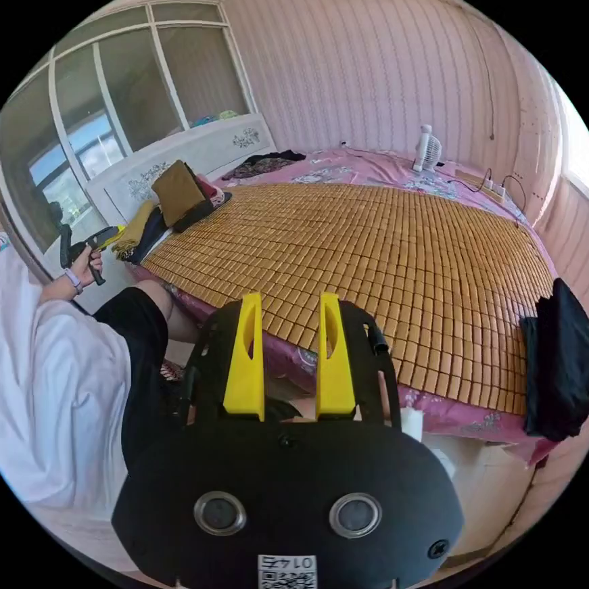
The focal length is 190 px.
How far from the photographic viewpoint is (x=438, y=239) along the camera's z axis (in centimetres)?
44.8

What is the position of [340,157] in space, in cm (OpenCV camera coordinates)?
(34.6, -101.0, 117.3)

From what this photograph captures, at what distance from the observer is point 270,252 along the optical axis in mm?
527

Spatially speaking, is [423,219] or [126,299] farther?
[423,219]

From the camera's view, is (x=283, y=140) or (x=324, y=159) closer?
(x=324, y=159)

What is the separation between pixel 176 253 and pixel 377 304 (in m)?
0.724

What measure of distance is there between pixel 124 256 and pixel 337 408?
1.024 meters

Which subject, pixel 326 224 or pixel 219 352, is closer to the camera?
pixel 219 352

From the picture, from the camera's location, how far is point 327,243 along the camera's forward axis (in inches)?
20.09

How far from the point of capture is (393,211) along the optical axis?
1.893 ft

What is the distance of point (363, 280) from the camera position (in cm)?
40.2

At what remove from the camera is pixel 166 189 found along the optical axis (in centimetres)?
71.5

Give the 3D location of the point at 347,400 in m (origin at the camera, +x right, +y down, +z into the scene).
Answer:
(0.019, 0.038, 0.060)

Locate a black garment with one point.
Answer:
(559, 368)

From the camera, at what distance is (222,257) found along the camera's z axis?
56.2cm

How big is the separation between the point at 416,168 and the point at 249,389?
1.316m

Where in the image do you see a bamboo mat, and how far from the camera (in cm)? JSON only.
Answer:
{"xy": [370, 246], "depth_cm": 47.1}

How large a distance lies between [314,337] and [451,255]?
429 millimetres

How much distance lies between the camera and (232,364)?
72 mm
